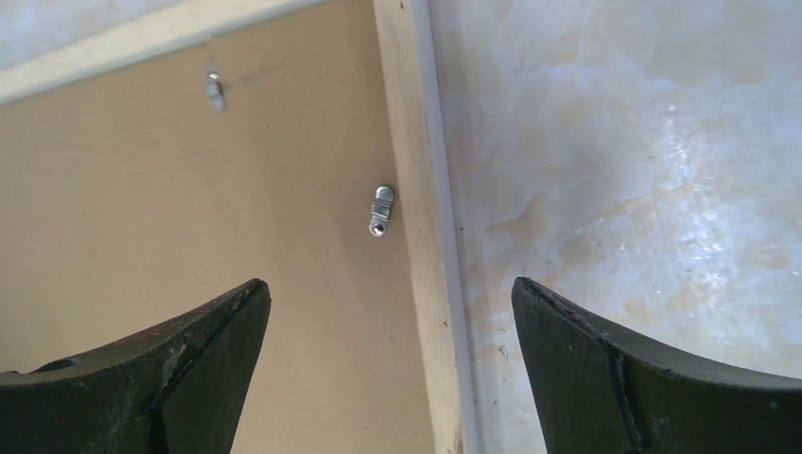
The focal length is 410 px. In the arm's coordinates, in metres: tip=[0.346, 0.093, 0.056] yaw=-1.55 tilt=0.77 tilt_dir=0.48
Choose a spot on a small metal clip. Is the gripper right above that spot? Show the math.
Small metal clip: pixel (379, 210)
Going straight down, the gripper lands at: (426, 259)
Offset right in the picture: about -0.023 m
Offset up in the picture: about 0.021 m
Picture right, in the arm's axes = (cos(yaw), sin(yaw)) = (cos(-1.55), sin(-1.55)) = (0.021, -1.000)
Picture up, in the arm's axes = (-sin(yaw), cos(yaw)) = (1.000, 0.021)
Move = offset right * picture right + offset up * picture up = -0.023 * (0.021, -1.000) + 0.021 * (1.000, 0.021) = (0.021, 0.023) m
Goal = tip + move = (0.346, 0.093) + (0.021, 0.023) = (0.367, 0.116) m
Length of the move = sqrt(0.021^2 + 0.023^2) = 0.031 m
Lined up (within 0.02 m)? 0.031 >= 0.02, so no
